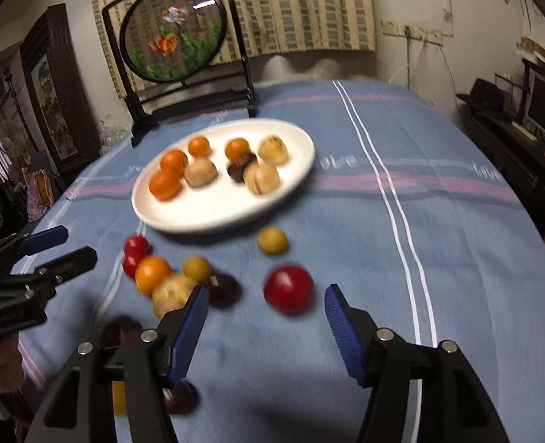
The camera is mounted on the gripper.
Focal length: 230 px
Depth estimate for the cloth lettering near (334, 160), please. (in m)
Close to 0.301 m.
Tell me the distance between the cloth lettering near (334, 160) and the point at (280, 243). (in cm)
That's roughly 16.0 cm.
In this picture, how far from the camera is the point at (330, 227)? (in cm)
About 22.3 cm.
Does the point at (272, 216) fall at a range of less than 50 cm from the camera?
Yes.
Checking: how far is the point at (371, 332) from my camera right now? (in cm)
Close to 7.6 cm.
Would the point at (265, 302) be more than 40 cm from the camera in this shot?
No.
